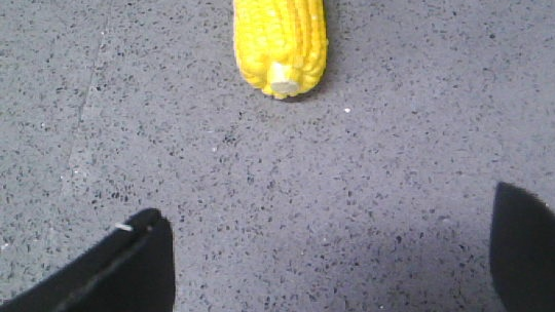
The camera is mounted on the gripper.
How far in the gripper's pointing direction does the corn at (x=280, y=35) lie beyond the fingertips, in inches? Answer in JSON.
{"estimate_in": 6.0}

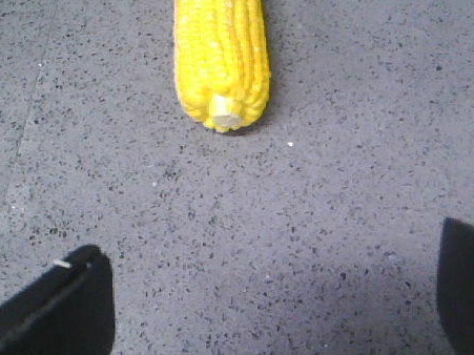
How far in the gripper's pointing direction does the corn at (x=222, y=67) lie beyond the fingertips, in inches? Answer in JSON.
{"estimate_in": 6.0}

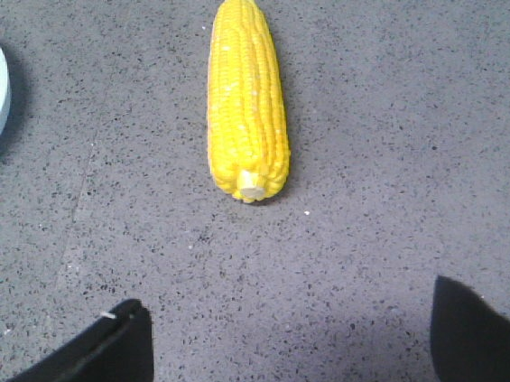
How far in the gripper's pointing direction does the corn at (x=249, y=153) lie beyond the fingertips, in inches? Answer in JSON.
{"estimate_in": 5.9}

